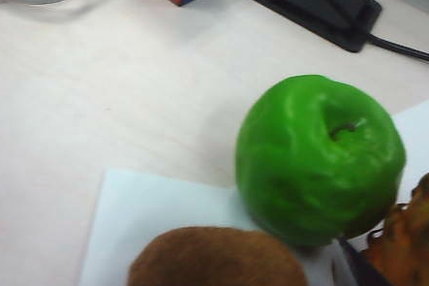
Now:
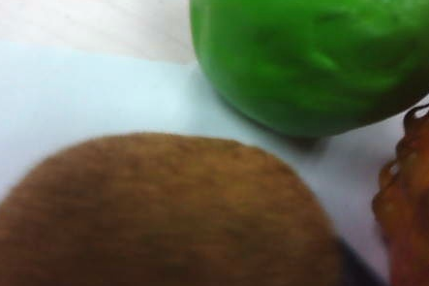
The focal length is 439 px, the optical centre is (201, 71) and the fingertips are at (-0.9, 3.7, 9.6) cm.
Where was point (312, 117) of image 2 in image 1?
[307, 234]
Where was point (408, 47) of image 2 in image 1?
[360, 197]
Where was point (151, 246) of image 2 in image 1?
out of view
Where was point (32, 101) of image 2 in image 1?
[136, 211]
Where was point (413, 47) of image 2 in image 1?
[364, 196]
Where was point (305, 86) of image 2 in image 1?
[302, 214]
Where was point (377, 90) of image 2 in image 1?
[344, 220]
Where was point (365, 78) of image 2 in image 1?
[337, 212]
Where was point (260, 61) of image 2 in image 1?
[277, 197]
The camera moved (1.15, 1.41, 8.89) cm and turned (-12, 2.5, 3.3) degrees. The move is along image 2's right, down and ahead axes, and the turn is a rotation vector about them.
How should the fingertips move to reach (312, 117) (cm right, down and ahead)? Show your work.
Same point in image 1: (307, 234)
Lens distortion: small
Corrected for the turn = (307, 234) rotated by (12, -2.5, -3.3) degrees = (288, 129)
Parallax in x = 288 − 312 = -24 px
Pixels from centre = 288 − 201 = 87 px
Depth = (focal length × move right − pixels from centre × move ahead) ÷ parallax = (439 × 1.15 − 87 × 8.89) ÷ (-24) = (504.85 − 773.43) ÷ (-24) = -268.58 ÷ (-24) = 11.2 cm
Right of the camera = (x − centre x) × depth ÷ focal length = (312 − 201) × 11.2 ÷ 439 = 2.8 cm
Down from the camera = (y − centre y) × depth ÷ focal length = (117 − 71) × 11.2 ÷ 439 = 1.2 cm
Offset = (right, down, depth) − fingertips = (2.8, 1.2, 11.2) − (-0.9, 3.7, 9.6) = (3.7, -2.5, 1.6) cm
Between the fingers? no
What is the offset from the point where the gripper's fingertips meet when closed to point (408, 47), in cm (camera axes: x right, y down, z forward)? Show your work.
Same point in image 1: (360, 197)
Lens distortion: small
Corrected for the turn = (360, 197) rotated by (12, -2.5, -3.3) degrees = (338, 92)
Parallax in x = 338 − 408 = -70 px
Pixels from centre = 338 − 201 = 137 px
Depth = (focal length × move right − pixels from centre × move ahead) ÷ parallax = (439 × 1.15 − 137 × 8.89) ÷ (-70) = (504.85 − 1217.93) ÷ (-70) = -713.08 ÷ (-70) = 10.2 cm
Right of the camera = (x − centre x) × depth ÷ focal length = (408 − 201) × 10.2 ÷ 439 = 4.8 cm
Down from the camera = (y − centre y) × depth ÷ focal length = (47 − 71) × 10.2 ÷ 439 = -0.6 cm
Offset = (right, down, depth) − fingertips = (4.8, -0.6, 10.2) − (-0.9, 3.7, 9.6) = (5.7, -4.3, 0.6) cm
Between the fingers? no
